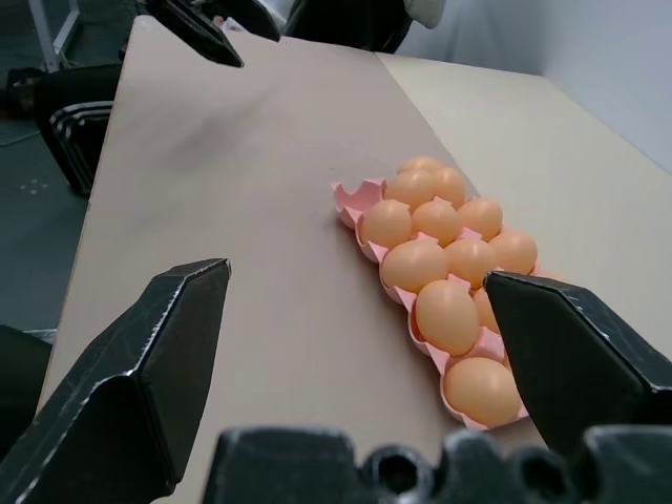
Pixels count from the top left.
Estimate the camera's range to the point at (259, 452). A rough figure will do. Answer in a sentence. The camera is 43 mm from the point at (259, 452).
How far back from the lens is the point at (405, 401)? A rough figure will do. Answer in a sentence. The depth is 259 mm.
What depth does the camera see the point at (158, 251) at? A rough figure will do. Tell me briefly. Approximately 307 mm.
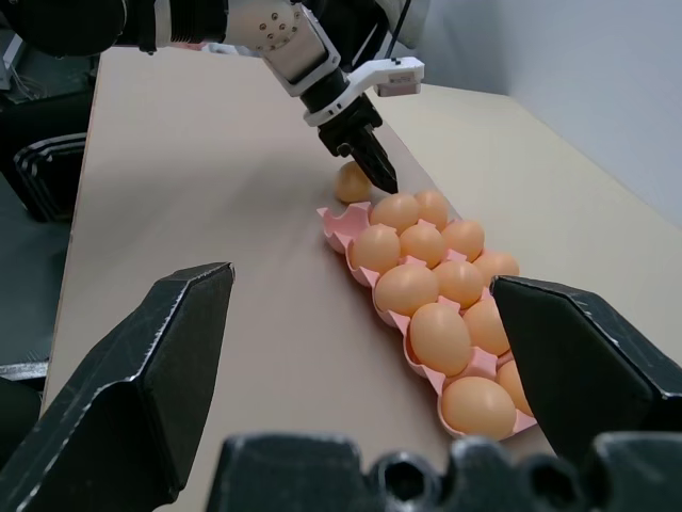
Estimate the camera's range to the point at (532, 74). A rough figure will do. Answer in a sentence. The camera is 873 mm from the point at (532, 74).
How far back from the lens is the point at (362, 278)? A rough figure will do. Answer in a sentence. The depth is 329 mm.
What depth does the camera see the point at (182, 448) at? A rough figure will do. Tell me briefly. Approximately 68 mm.
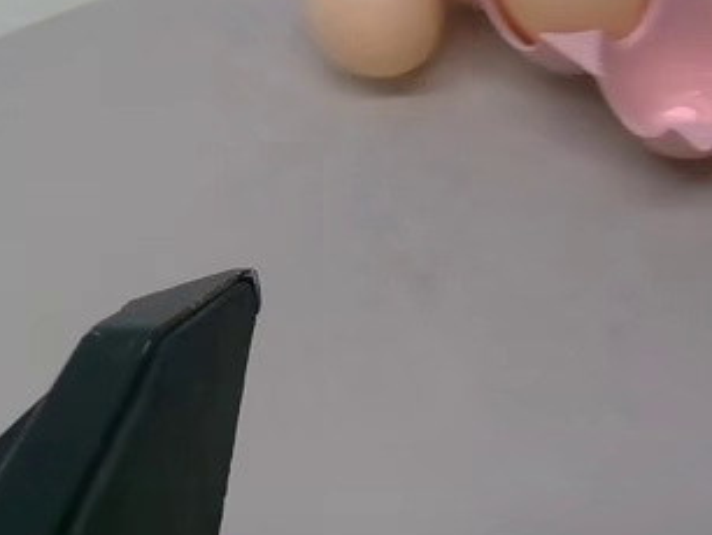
Estimate the camera's range to the point at (443, 438). A rough figure will do. Answer in a sentence. The camera is 190 mm from the point at (443, 438).
How far back from the lens is the point at (680, 112)? A rough figure will do. Answer in a sentence. The depth is 221 mm.
What depth does the camera see the point at (385, 289) at? A rough figure will do. Tell me briefly. Approximately 217 mm.
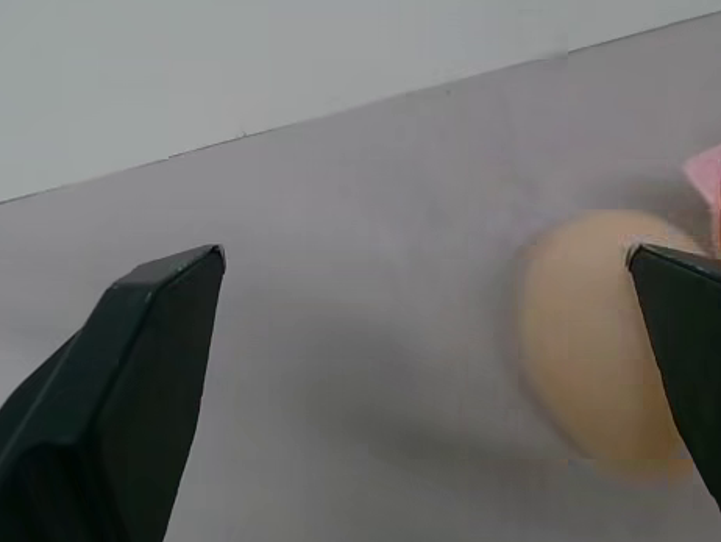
Estimate the camera's range to the point at (395, 449). A rough figure will do. Answer in a sentence. The camera is 123 mm from the point at (395, 449).
How far back from the lens is the point at (617, 361)? A rough figure will do. Answer in a sentence. The depth is 106 mm.
What depth does the camera see the point at (440, 167) at? A rough figure will do. Tell me briefly. Approximately 154 mm.
